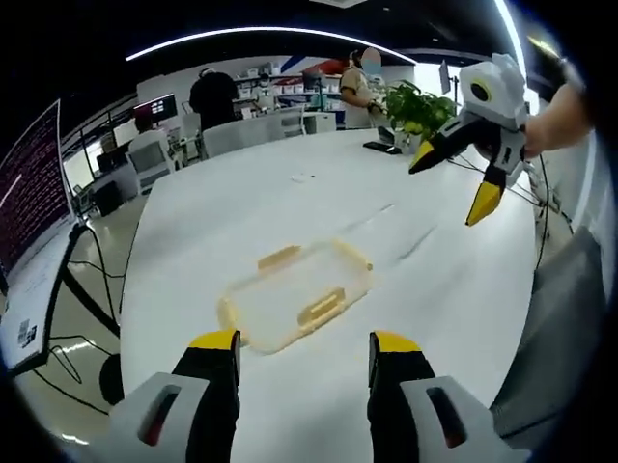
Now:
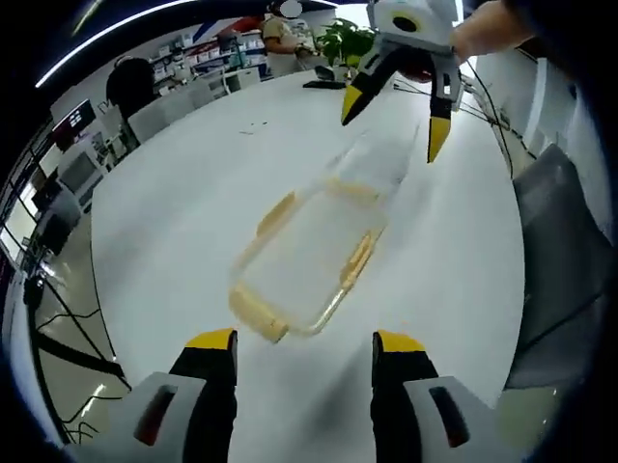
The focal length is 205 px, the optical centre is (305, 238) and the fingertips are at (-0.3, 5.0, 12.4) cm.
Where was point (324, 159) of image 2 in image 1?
[342, 224]
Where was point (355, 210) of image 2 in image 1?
[346, 273]
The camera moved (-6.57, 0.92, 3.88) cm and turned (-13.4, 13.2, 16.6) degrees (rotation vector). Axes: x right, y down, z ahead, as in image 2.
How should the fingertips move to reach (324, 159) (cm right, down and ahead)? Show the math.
In image 1: (342, 224)
Lens distortion: small
Corrected for the turn = (342, 224) rotated by (13.4, -13.2, -16.6) degrees = (283, 171)
Parallax in x = 283 − 324 = -41 px
Pixels from centre = 283 − 305 = -22 px
Depth = (focal length × move right − pixels from centre × move ahead) ÷ parallax = (205 × (-6.57) − (-22) × 3.88) ÷ (-41) = (-1346.85 − (-85.36)) ÷ (-41) = -1261.49 ÷ (-41) = 30.8 cm
Right of the camera ≈ 3.1 cm
Down from the camera ≈ -12.6 cm
Offset = (right, down, depth) − fingertips = (3.1, -12.6, 30.8) − (-0.3, 5.0, 12.4) = (3.4, -17.6, 18.4) cm
Would closing now pinch that exact spot? no
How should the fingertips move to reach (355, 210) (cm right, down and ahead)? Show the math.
In image 1: (346, 273)
Lens distortion: small
Corrected for the turn = (346, 273) rotated by (13.4, -13.2, -16.6) degrees = (300, 219)
Parallax in x = 300 − 355 = -55 px
Pixels from centre = 300 − 305 = -5 px
Depth = (focal length × move right − pixels from centre × move ahead) ÷ parallax = (205 × (-6.57) − (-5) × 3.88) ÷ (-55) = (-1346.85 − (-19.4)) ÷ (-55) = -1327.45 ÷ (-55) = 24.1 cm
Right of the camera ≈ 6.1 cm
Down from the camera ≈ -3.4 cm
Offset = (right, down, depth) − fingertips = (6.1, -3.4, 24.1) − (-0.3, 5.0, 12.4) = (6.4, -8.4, 11.7) cm
Would closing now pinch that exact spot? no
